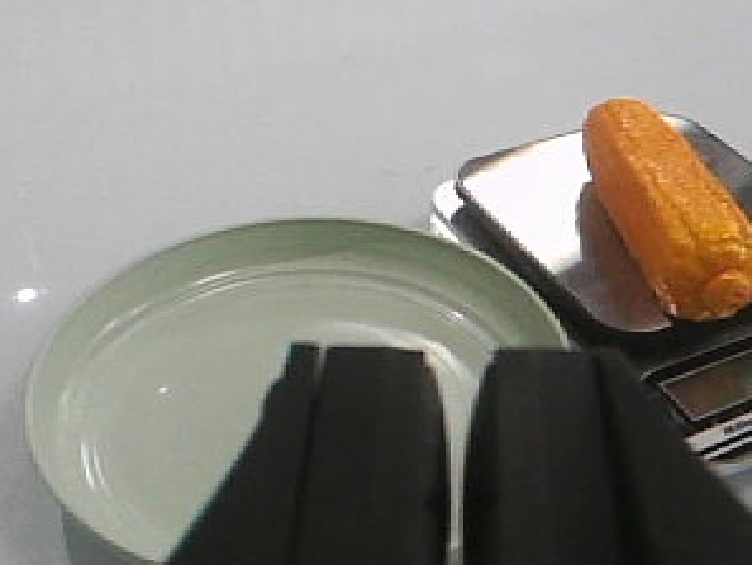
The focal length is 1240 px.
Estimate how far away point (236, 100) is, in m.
0.69
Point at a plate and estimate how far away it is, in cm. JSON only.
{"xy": [150, 378], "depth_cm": 47.3}
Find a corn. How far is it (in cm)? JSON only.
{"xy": [679, 224], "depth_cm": 47.1}
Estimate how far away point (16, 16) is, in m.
0.78
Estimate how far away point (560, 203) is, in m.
0.55
